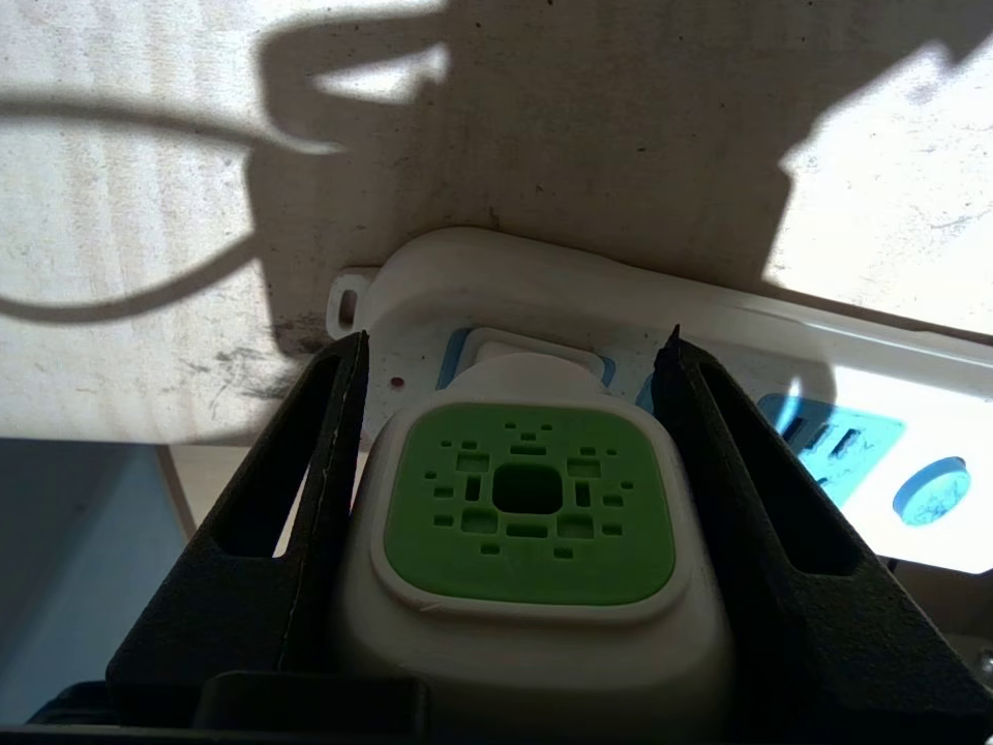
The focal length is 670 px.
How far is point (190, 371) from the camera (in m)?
0.178
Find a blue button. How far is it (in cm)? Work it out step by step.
Position in the image: (933, 493)
Edges: (901, 517), (965, 466)
Size in pixels = √((965 − 901)² + (517 − 466)²) = 82 px
Actual size ≈ 1.8 cm
Distance from the camera = focal length × actual size ÷ size in pixels = 670 × 1.8 ÷ 82 = 14.7 cm
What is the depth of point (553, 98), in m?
0.131
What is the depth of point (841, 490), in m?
0.153
